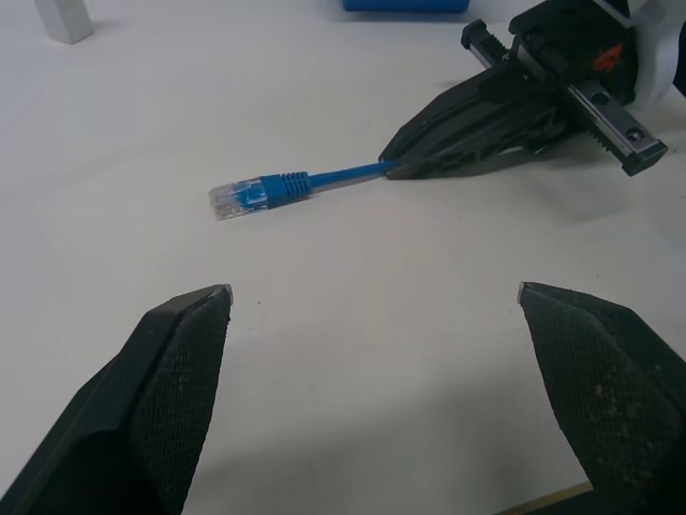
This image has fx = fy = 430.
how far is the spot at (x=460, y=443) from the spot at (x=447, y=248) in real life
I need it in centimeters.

7.8

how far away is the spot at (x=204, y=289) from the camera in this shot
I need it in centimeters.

9.7

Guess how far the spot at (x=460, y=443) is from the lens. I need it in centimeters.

12.3

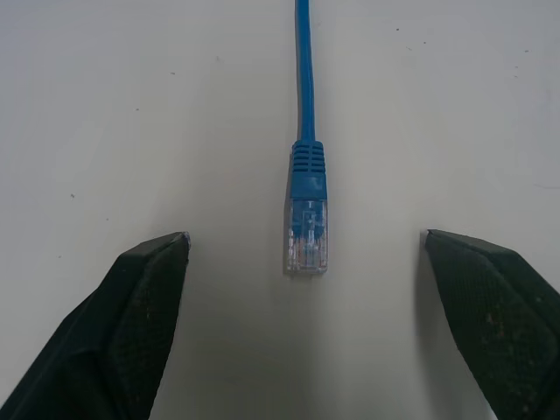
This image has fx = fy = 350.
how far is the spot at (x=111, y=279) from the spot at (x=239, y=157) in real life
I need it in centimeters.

6.1

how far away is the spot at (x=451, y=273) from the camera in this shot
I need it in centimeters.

8.7

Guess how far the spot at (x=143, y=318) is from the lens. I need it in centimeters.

6.9

